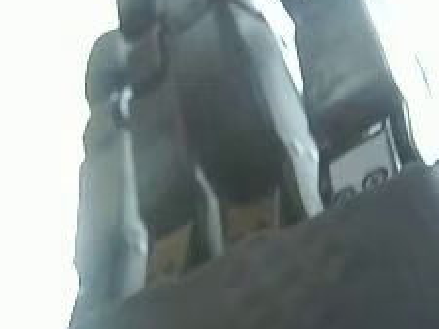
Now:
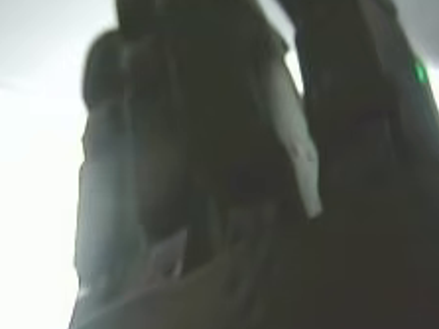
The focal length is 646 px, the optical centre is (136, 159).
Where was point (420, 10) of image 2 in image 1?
out of view
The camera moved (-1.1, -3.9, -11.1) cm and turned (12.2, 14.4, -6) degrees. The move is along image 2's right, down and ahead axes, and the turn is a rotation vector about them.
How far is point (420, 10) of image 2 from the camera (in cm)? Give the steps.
Match in image 1: out of view, so can't triangulate
Depth ≈ 36.1 cm
